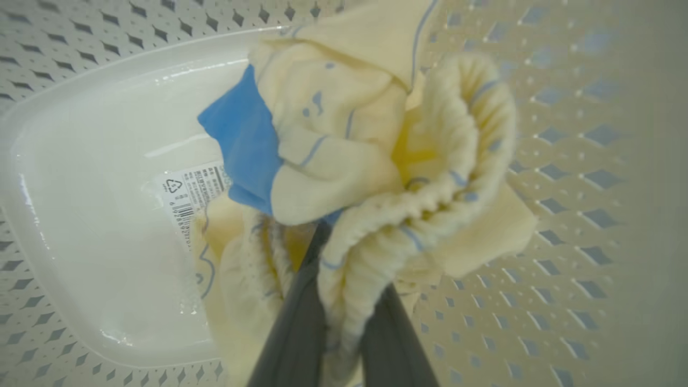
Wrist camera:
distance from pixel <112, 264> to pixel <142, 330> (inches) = 2.2
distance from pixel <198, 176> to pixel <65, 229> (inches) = 4.1
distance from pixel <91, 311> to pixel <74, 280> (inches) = 1.0
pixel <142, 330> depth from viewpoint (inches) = 7.5
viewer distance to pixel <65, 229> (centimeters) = 17.2
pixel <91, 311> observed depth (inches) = 7.3
